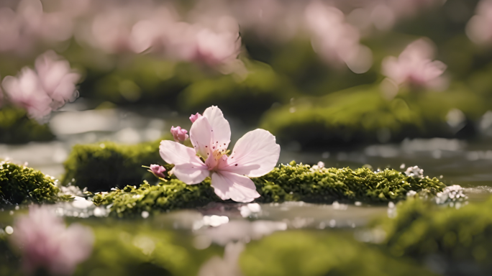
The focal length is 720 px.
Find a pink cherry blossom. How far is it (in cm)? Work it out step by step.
Position in the image: (216, 158)
Edge pixels: (160, 145), (274, 167)
Span in the image = √((274 − 160)² + (167 − 145)²) = 116 px
True span ≈ 3.3 cm
Distance from the camera = focal length × true span / span in the image = 720 × 3.3 / 116 = 20.5 cm
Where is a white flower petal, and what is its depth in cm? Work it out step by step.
Position in the image: (253, 154)
Edge pixels: (221, 171), (275, 141)
Span in the image = √((275 − 221)² + (171 − 141)²) = 62 px
True span ≈ 1.8 cm
Distance from the camera = focal length × true span / span in the image = 720 × 1.8 / 62 = 20.9 cm
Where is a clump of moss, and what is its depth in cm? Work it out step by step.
Position in the image: (275, 190)
Edge pixels: (93, 198), (439, 181)
Span in the image = √((439 − 93)² + (198 − 181)²) = 346 px
True span ≈ 10.8 cm
Distance from the camera = focal length × true span / span in the image = 720 × 10.8 / 346 = 22.5 cm
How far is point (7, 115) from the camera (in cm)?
33.0
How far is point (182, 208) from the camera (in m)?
0.215
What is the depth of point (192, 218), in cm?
20.9
